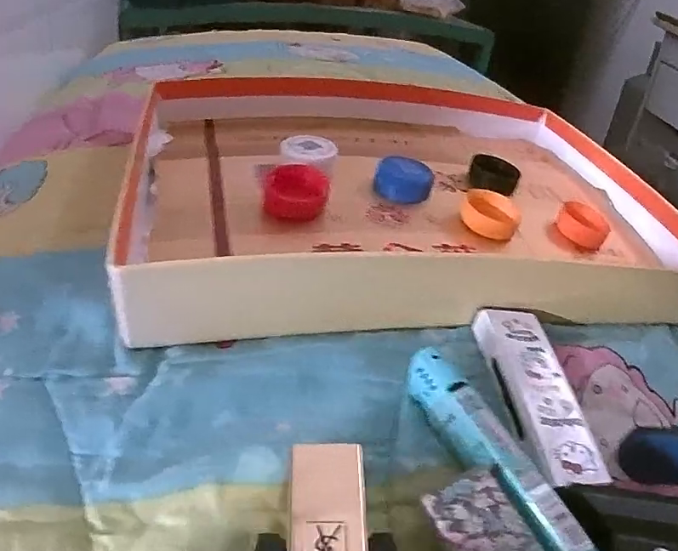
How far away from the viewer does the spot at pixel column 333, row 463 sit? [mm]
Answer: About 119 mm
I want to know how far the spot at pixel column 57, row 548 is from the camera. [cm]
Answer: About 10.4 cm
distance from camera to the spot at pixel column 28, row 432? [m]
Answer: About 0.131 m
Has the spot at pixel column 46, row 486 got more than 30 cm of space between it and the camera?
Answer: No
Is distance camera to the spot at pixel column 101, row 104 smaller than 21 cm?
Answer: No
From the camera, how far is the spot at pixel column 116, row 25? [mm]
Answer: About 867 mm
